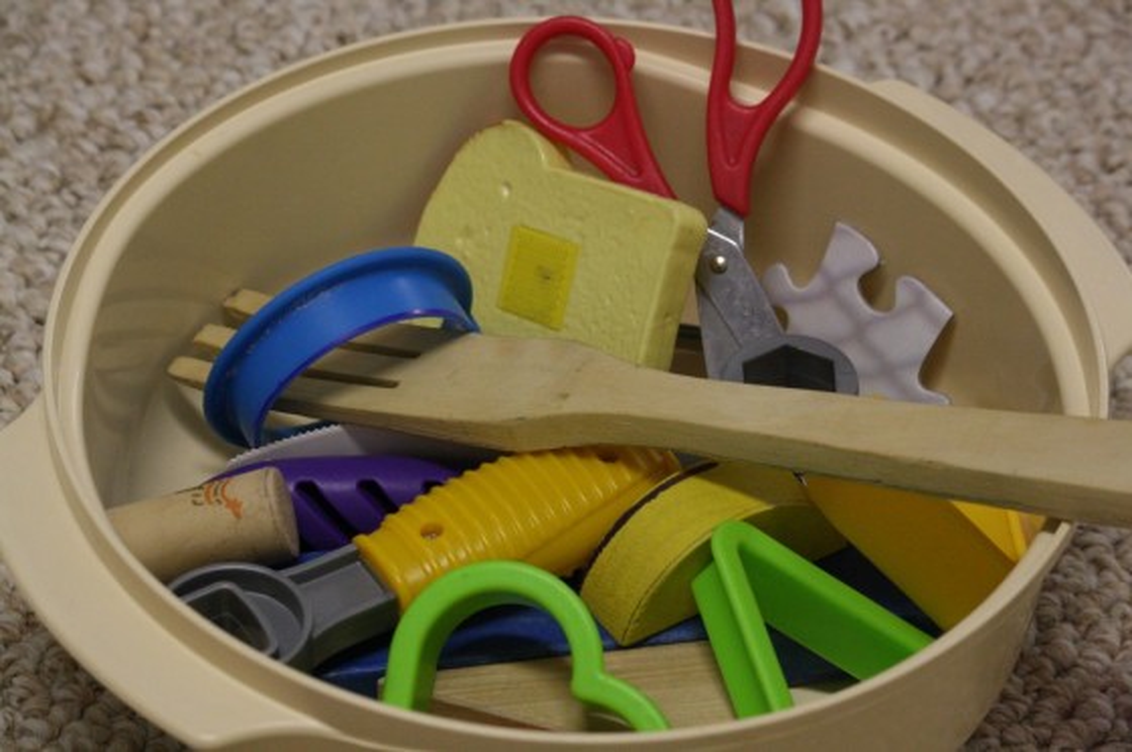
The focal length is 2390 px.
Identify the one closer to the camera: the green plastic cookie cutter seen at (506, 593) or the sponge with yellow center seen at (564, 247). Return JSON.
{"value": "green plastic cookie cutter"}
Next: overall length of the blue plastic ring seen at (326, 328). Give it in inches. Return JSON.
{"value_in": 2.9}
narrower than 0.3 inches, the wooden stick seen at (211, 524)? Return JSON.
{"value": false}
